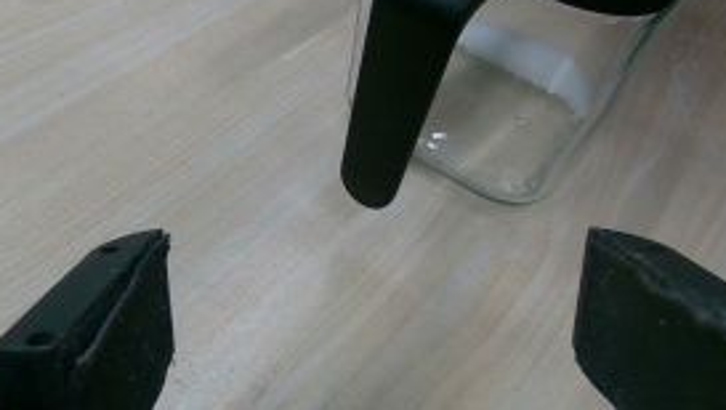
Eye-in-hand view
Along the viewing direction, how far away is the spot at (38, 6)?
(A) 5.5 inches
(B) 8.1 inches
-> (B) 8.1 inches
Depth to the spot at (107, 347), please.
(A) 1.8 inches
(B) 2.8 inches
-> (B) 2.8 inches
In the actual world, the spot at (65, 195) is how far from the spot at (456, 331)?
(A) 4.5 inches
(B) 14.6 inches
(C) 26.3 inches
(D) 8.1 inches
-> (A) 4.5 inches
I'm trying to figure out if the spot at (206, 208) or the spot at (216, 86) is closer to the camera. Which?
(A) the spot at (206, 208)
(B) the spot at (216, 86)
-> (A) the spot at (206, 208)
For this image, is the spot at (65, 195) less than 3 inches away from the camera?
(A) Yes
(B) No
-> (B) No
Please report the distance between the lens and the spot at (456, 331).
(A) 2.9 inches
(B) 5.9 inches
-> (B) 5.9 inches
